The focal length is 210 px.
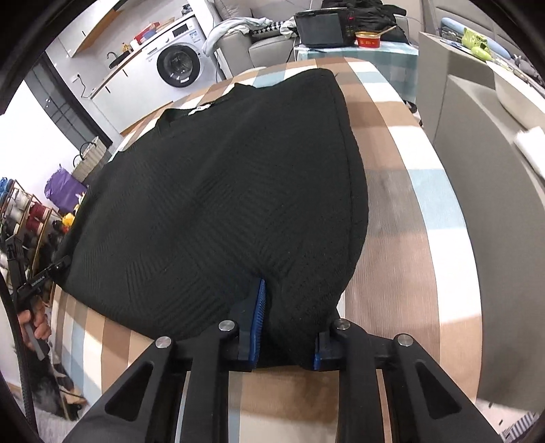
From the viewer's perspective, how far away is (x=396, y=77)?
729 mm

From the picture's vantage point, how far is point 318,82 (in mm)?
242

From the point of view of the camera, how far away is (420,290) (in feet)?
0.43

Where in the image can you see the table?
(402, 238)

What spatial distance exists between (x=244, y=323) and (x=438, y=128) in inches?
32.83

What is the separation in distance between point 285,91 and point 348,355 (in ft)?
1.04

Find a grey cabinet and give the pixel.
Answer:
(484, 163)

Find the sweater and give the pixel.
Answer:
(221, 191)

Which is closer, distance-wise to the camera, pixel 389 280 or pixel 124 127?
pixel 389 280

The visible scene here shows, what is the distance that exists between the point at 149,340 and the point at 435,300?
0.27 metres

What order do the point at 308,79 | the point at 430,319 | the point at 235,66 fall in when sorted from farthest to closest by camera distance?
the point at 235,66
the point at 308,79
the point at 430,319

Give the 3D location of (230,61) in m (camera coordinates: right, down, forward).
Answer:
(-0.431, -1.496, 1.297)

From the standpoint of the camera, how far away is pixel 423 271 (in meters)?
0.14

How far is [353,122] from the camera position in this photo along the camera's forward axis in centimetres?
23.2

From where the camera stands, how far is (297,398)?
119 millimetres

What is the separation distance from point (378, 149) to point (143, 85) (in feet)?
9.45

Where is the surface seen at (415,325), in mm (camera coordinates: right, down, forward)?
(99, 66, 121)

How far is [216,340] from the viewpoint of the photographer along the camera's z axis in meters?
0.07

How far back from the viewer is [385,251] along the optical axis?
15.6 centimetres

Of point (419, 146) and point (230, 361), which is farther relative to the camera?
point (419, 146)
